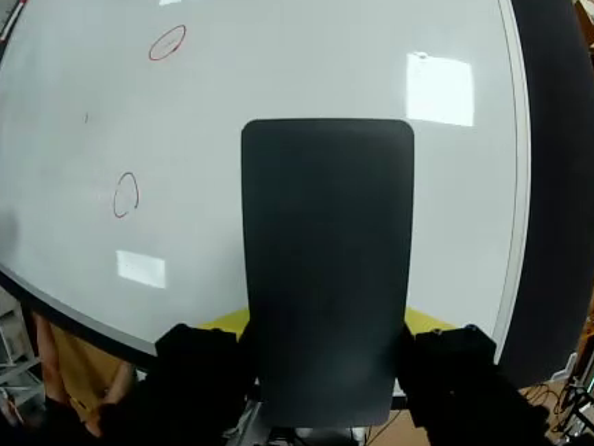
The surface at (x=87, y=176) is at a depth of 252 mm.
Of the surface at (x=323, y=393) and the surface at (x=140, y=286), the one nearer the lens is the surface at (x=323, y=393).
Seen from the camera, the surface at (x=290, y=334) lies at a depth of 89 mm.
